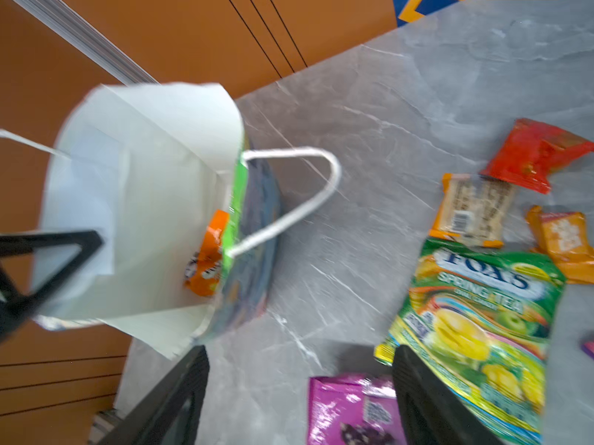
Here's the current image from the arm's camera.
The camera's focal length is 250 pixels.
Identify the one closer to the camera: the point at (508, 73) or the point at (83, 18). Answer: It's the point at (508, 73).
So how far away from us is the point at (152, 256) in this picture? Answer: That's 28.8 cm.
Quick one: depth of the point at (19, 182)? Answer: I'd say 47.3 cm.
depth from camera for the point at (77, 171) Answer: I'd estimate 22.6 cm.
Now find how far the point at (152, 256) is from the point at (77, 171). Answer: They're about 10.6 cm apart.
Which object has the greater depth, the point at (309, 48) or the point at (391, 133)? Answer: That would be the point at (309, 48).
